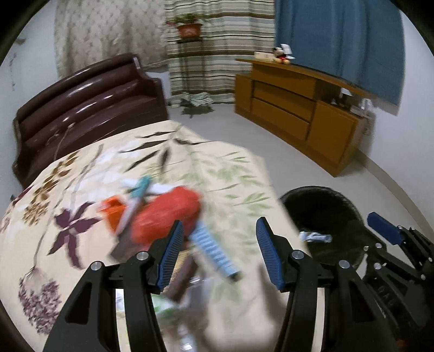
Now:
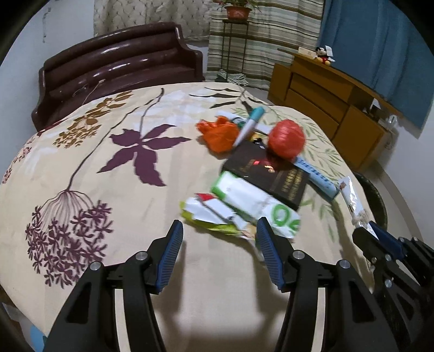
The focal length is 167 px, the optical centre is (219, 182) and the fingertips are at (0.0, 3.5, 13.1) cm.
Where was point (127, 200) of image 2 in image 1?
[65, 280]
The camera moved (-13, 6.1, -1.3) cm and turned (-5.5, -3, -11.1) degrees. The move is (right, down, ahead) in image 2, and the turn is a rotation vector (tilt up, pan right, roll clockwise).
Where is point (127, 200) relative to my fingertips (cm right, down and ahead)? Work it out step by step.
Same point in image 1: (65, 280)
Lens distortion: too large to triangulate
Estimated depth: about 15.3 cm
Right of the camera: about -9.5 cm
Down from the camera: about 1.9 cm
From the fingertips = (right, down, depth) - fingertips = (-9.5, 1.9, 15.3) - (0.0, 3.5, 13.1) = (-9.5, -1.6, 2.2) cm
Is that point where the fingertips would close? no
